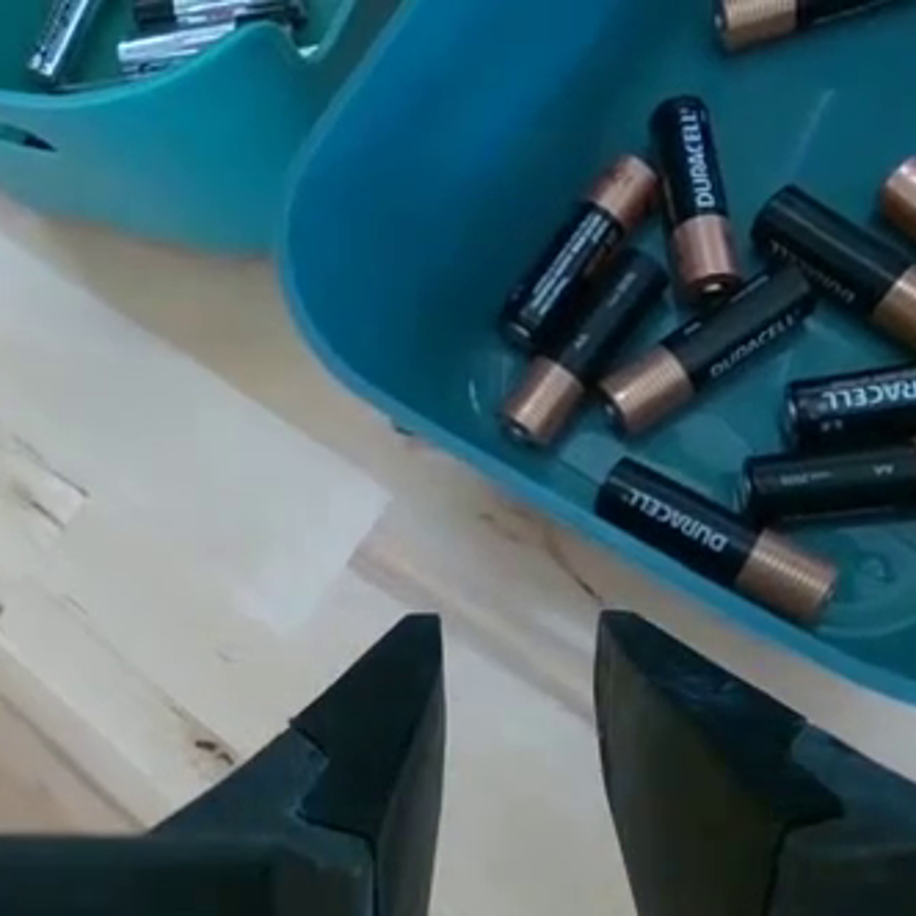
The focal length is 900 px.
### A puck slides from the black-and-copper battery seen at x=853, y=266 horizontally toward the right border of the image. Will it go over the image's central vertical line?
no

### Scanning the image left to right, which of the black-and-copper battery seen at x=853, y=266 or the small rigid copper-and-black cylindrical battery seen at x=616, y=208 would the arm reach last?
the black-and-copper battery

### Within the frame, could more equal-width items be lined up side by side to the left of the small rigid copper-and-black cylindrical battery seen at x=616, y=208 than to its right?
yes

